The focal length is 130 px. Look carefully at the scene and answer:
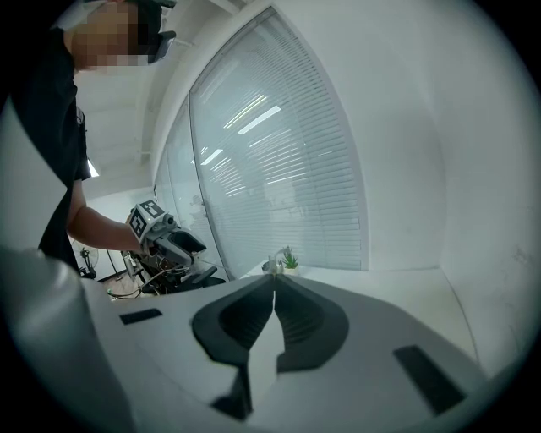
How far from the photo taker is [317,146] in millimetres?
438

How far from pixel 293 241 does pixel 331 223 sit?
20.1 cm

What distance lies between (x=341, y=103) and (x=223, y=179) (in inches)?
29.18

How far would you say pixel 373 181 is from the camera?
0.340 m

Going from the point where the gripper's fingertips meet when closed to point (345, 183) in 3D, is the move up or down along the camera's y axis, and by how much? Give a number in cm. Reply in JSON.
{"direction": "up", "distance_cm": 15.5}

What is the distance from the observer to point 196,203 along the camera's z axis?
1068 mm

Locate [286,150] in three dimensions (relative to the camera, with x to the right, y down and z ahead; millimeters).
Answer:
(55, -266, 511)

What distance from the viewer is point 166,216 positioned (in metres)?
0.270

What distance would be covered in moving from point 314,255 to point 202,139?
44.06 inches

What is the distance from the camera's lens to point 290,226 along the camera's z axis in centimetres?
58.4

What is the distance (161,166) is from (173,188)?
3.348 ft

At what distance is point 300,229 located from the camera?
0.561m

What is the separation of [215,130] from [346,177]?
855mm

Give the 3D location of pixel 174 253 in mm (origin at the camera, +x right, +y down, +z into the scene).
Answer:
(-212, 88, 227)

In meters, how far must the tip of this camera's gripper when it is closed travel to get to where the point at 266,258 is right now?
0.654

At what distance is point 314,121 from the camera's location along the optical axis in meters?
0.416

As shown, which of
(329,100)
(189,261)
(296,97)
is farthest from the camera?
(296,97)

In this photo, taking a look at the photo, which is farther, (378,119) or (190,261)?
(378,119)

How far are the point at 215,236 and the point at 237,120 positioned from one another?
0.864 meters

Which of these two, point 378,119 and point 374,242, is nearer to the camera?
point 378,119

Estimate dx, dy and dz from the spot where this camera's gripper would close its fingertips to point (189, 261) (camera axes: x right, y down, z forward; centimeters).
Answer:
(-17.2, 5.3, 12.9)

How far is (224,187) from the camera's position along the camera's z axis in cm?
79.8

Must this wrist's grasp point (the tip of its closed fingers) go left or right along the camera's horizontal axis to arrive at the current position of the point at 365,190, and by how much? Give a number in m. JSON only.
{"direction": "right", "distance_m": 0.312}

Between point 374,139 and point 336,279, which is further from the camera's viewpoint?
point 336,279

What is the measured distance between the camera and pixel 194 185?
1.023 m

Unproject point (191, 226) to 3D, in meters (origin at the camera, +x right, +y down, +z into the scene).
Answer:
(-0.902, 0.154, 1.263)

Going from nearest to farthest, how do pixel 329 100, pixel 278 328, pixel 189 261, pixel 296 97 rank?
pixel 189 261
pixel 278 328
pixel 329 100
pixel 296 97
